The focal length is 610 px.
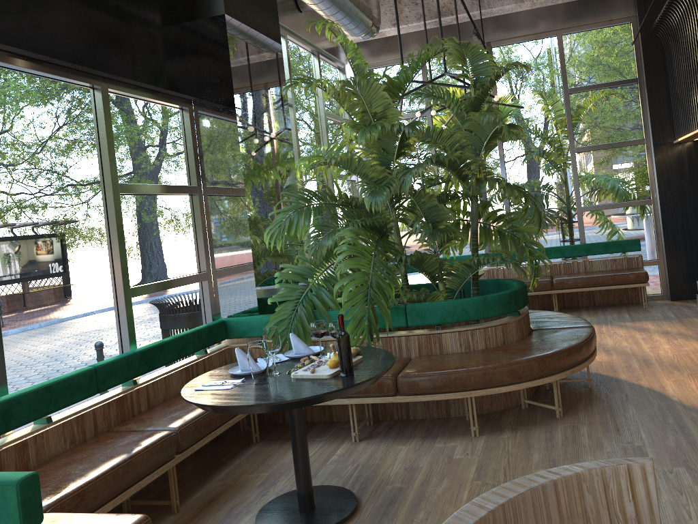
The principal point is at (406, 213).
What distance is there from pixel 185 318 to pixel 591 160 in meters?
5.77

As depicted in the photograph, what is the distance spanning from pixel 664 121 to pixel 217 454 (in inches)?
258

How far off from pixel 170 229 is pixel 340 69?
4809 mm

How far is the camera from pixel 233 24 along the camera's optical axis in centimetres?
498

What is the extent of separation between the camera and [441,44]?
571 centimetres

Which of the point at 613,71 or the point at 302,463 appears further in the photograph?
the point at 613,71

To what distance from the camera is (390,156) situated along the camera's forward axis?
5.04 m

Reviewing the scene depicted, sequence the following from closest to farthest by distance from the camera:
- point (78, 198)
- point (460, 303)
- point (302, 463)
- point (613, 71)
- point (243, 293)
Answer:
point (302, 463) < point (78, 198) < point (460, 303) < point (243, 293) < point (613, 71)

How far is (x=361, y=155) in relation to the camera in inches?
215

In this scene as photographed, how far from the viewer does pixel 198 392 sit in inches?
117

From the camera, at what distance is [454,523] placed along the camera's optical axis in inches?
28.9

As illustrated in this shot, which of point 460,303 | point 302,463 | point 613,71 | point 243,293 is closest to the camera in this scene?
point 302,463

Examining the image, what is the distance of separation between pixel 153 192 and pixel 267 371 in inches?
79.4

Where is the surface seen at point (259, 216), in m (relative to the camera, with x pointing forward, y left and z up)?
(5.05, 1.23, -0.03)

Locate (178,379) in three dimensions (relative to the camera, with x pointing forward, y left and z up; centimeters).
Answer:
(418, 157, -115)

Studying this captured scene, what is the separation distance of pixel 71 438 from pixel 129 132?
2.05 meters

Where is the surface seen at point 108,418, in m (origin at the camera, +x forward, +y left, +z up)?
(3.52, 1.74, -1.19)

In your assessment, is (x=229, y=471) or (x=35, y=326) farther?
(x=229, y=471)

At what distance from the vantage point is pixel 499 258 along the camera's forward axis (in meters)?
4.62

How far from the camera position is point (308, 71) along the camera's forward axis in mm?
7625

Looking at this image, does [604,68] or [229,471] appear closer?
[229,471]

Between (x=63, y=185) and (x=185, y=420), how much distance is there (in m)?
1.58

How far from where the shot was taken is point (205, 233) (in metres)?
4.93
